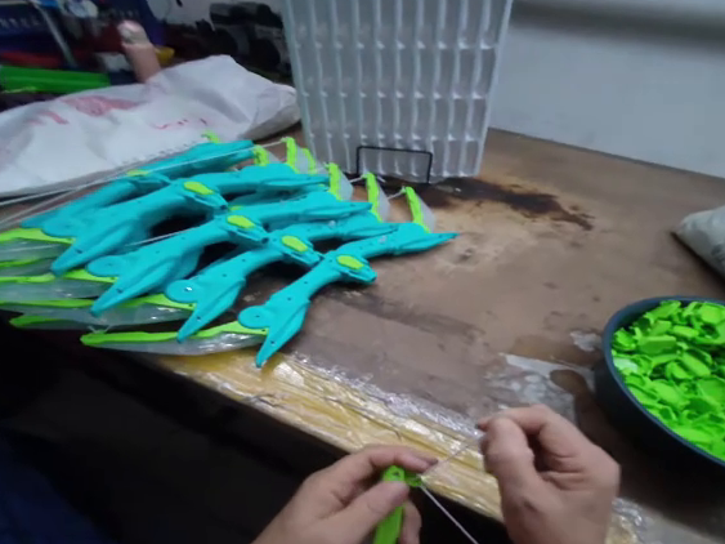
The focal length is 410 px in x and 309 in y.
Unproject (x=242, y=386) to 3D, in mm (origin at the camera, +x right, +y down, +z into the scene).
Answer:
(-133, 170, 447)

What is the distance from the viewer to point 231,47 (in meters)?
2.383

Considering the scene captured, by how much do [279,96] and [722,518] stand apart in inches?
49.09

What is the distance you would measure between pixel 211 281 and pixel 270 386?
182 millimetres

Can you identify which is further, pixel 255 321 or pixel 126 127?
pixel 126 127

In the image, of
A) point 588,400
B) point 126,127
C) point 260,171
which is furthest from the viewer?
point 126,127

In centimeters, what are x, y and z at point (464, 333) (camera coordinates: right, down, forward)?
(13.7, 10.9, 52.4)

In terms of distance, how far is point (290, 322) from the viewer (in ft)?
1.646

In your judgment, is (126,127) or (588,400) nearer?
(588,400)

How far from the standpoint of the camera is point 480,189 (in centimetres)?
89.5

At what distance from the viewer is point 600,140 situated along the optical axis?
1.947 metres

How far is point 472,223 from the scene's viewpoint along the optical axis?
766 millimetres

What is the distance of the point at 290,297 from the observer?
1.742ft

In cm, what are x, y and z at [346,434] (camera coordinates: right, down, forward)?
(-1.7, 22.0, 39.1)

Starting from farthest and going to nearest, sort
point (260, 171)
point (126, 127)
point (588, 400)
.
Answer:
1. point (126, 127)
2. point (260, 171)
3. point (588, 400)

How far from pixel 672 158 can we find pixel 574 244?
5.736 feet

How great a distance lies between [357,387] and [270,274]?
29.2 cm

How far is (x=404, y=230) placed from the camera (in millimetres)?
678

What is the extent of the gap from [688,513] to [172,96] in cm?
133.3

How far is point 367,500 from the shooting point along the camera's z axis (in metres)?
0.230

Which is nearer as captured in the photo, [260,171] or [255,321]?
[255,321]

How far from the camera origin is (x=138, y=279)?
0.467 meters

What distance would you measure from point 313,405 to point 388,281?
27.3 centimetres
